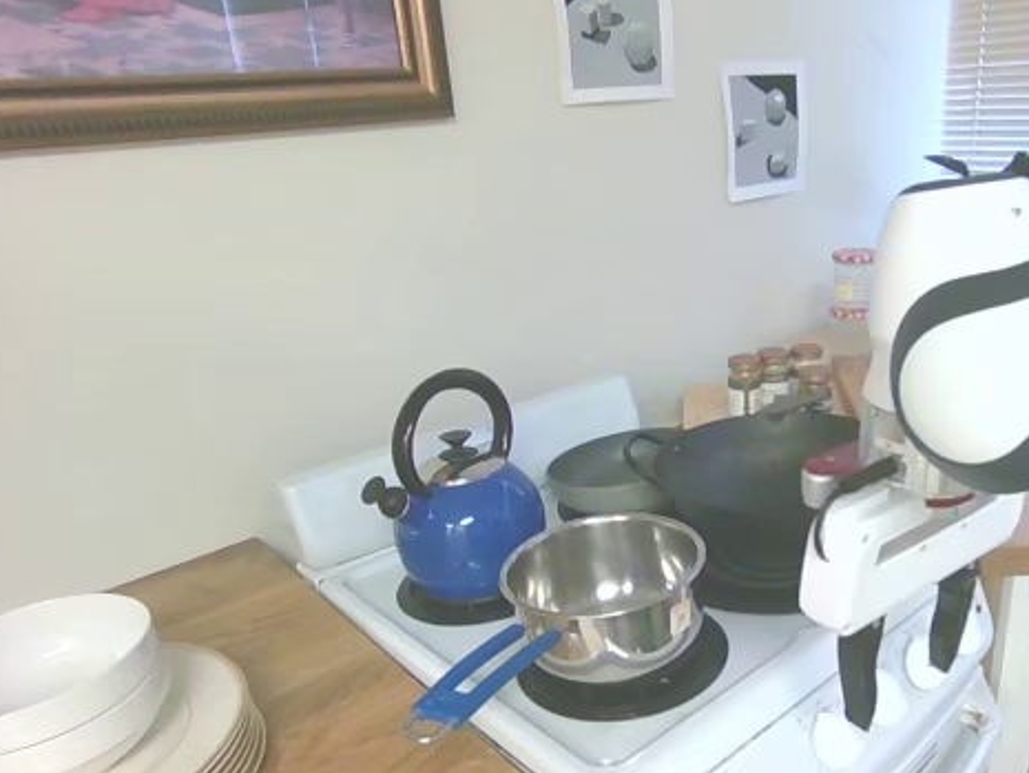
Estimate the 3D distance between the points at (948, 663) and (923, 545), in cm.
13.5
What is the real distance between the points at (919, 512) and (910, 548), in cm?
2.3
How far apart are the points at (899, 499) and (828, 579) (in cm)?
6.4
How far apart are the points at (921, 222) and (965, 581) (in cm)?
26.5
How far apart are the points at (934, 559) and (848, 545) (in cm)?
9.4
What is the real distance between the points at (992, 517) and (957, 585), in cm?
5.5
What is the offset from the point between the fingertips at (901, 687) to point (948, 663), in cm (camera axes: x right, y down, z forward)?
3.8, -1.4, 1.3
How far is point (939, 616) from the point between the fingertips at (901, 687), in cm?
5.8
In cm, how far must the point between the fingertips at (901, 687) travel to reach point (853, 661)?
7.2
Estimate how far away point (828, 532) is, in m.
0.50
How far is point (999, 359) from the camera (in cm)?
36.3
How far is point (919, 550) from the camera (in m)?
0.54
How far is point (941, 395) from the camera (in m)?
0.38
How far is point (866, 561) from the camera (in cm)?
50.8
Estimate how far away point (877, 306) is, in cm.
50.5
